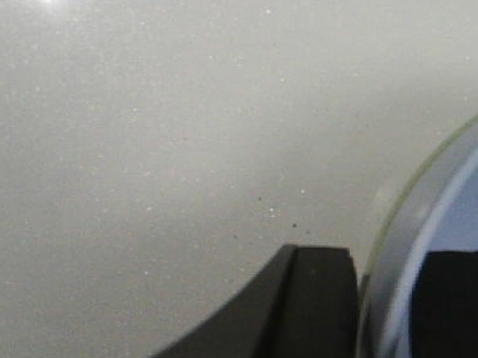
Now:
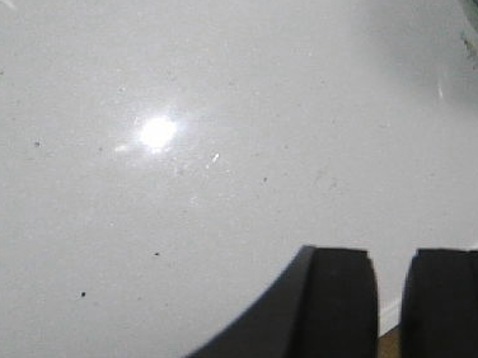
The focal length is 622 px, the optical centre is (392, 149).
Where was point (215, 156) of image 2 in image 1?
out of view
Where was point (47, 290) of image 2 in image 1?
out of view
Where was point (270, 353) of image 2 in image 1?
on the gripper
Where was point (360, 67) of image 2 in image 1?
out of view
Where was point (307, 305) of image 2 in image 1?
on the gripper
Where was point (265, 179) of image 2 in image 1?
out of view
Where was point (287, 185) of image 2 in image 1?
out of view
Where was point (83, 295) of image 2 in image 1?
out of view
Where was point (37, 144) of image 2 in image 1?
out of view
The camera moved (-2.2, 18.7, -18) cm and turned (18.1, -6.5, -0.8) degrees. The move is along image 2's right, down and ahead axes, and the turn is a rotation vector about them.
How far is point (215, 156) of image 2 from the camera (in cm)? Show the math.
Same point in image 1: out of view, so can't triangulate
Depth by eye ≈ 32.3 cm
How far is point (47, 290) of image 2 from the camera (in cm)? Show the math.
Same point in image 1: out of view, so can't triangulate
Depth by eye ≈ 30.0 cm
